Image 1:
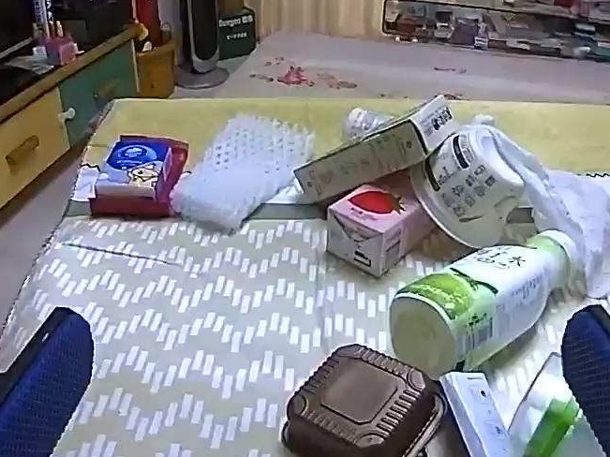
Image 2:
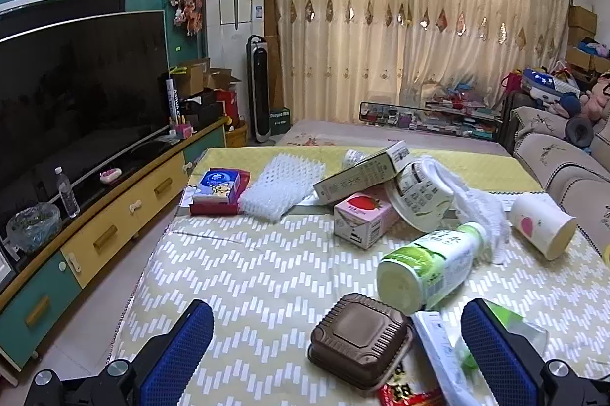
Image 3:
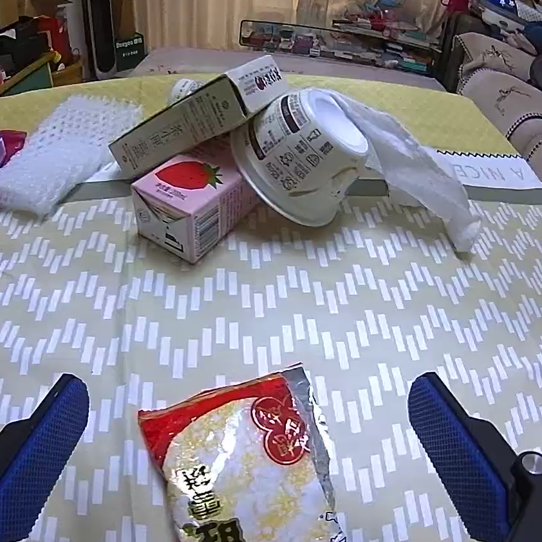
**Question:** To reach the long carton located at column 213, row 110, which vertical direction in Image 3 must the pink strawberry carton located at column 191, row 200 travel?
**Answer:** up

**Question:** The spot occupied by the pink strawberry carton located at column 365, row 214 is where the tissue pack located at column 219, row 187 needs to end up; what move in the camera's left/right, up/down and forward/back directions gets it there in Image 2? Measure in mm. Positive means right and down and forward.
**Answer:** 198, 40, -65

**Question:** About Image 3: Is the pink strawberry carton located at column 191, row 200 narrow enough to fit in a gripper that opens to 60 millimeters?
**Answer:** no

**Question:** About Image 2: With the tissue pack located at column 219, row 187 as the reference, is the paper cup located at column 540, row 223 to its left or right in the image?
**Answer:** right

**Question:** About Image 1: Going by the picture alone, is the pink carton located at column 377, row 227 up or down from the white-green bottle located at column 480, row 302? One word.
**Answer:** up

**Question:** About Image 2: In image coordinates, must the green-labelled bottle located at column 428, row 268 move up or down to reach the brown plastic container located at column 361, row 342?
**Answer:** down

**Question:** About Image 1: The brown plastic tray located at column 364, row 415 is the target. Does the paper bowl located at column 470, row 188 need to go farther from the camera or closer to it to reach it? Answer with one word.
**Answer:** closer

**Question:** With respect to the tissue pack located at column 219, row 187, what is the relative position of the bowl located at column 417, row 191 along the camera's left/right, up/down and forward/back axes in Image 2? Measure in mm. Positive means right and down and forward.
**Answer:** 262, 13, -59

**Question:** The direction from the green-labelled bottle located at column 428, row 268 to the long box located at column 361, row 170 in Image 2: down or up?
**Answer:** up

